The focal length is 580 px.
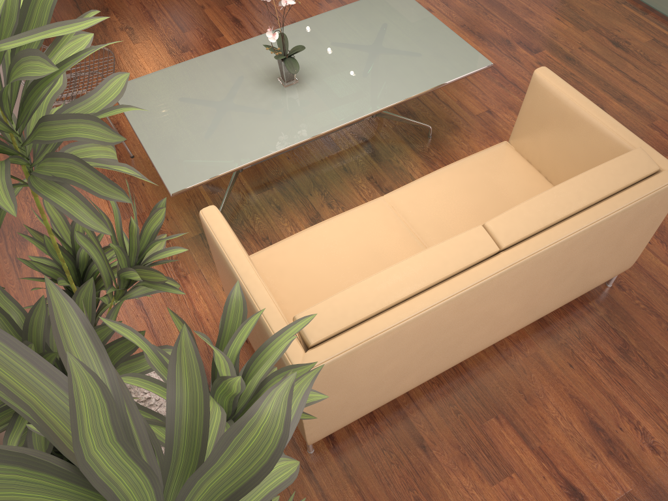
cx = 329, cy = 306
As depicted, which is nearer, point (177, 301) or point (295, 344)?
point (295, 344)

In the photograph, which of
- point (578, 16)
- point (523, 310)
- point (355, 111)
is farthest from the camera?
point (578, 16)

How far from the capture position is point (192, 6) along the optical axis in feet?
15.0

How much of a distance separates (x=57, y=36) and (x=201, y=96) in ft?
6.27

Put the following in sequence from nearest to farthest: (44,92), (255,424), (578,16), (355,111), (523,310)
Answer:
(255,424)
(44,92)
(523,310)
(355,111)
(578,16)

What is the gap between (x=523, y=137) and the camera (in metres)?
2.90

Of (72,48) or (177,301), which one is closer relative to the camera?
(72,48)

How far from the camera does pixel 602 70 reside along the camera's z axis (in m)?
3.95

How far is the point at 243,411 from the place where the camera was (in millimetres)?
1341

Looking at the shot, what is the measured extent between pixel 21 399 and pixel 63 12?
5092 millimetres

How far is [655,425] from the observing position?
256 cm

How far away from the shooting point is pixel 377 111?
2948 millimetres

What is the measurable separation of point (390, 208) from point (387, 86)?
0.74 metres

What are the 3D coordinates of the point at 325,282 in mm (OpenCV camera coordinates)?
(-17, -104, 2533)

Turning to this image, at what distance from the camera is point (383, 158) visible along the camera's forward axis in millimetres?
3551

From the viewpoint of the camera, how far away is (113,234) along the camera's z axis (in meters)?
1.62

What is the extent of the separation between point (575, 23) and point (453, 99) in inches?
50.8

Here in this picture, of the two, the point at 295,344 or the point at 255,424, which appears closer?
the point at 255,424

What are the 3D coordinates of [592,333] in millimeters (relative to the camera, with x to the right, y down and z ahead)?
(1285, 134, 2822)

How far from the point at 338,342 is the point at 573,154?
1554mm

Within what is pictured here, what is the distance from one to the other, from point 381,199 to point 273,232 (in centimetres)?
73

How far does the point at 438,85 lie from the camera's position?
3036mm

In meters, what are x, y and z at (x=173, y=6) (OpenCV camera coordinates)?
(-1.25, -2.39, 4.58)
